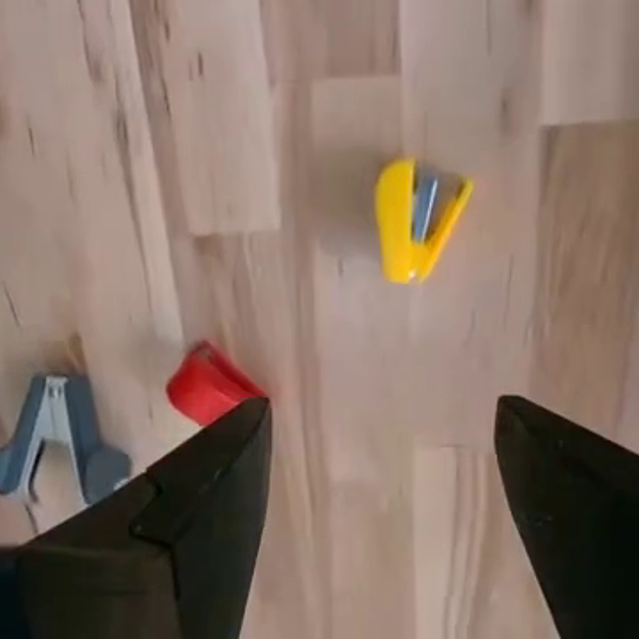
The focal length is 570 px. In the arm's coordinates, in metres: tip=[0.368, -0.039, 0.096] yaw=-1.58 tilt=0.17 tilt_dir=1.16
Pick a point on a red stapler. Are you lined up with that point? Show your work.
Red stapler: at (212, 380)
Spot straight below the gripper: (408, 287)
Error right in the image ≈ -0.071 m
Error up in the image ≈ -0.035 m
Image right, in the arm's axes = (cos(yaw), sin(yaw)) = (cos(-1.58), sin(-1.58)) = (-0.009, -1.000)
Image up, in the arm's axes = (-sin(yaw), cos(yaw)) = (1.000, -0.009)
Move = error right × image right + error up × image up = -0.071 × (-0.009, -1.000) + (-0.035) × (1.000, -0.009) = (-0.034, 0.071) m
Goal = tip + move = (0.368, -0.039) + (-0.034, 0.071) = (0.334, 0.032) m
Distance to move = √((-0.034)² + 0.071²) = 0.079 m
Lined up (within 0.02 m)? 0.079 ≥ 0.02, so no
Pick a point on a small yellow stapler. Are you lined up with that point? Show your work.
Small yellow stapler: at (419, 219)
Spot straight below the gripper: (408, 287)
Error right in the image ≈ 0.003 m
Error up in the image ≈ 0.027 m
Image right, in the arm's axes = (cos(yaw), sin(yaw)) = (cos(-1.58), sin(-1.58)) = (-0.009, -1.000)
Image up, in the arm's axes = (-sin(yaw), cos(yaw)) = (1.000, -0.009)
Move = error right × image right + error up × image up = 0.003 × (-0.009, -1.000) + 0.027 × (1.000, -0.009) = (0.027, -0.003) m
Goal = tip + move = (0.368, -0.039) + (0.027, -0.003) = (0.395, -0.042) m
Distance to move = √(0.027² + (-0.003)²) = 0.027 m
Lined up (within 0.02 m)? 0.027 ≥ 0.02, so no
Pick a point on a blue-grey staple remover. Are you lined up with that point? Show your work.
Blue-grey staple remover: at (86, 423)
Spot straight below the gripper: (408, 287)
Error right in the image ≈ -0.130 m
Error up in the image ≈ -0.061 m
Image right, in the arm's axes = (cos(yaw), sin(yaw)) = (cos(-1.58), sin(-1.58)) = (-0.009, -1.000)
Image up, in the arm's axes = (-sin(yaw), cos(yaw)) = (1.000, -0.009)
Move = error right × image right + error up × image up = -0.130 × (-0.009, -1.000) + (-0.061) × (1.000, -0.009) = (-0.060, 0.131) m
Goal = tip + move = (0.368, -0.039) + (-0.060, 0.131) = (0.308, 0.092) m
Distance to move = √((-0.060)² + 0.131²) = 0.144 m
Lined up (within 0.02 m)? 0.144 ≥ 0.02, so no
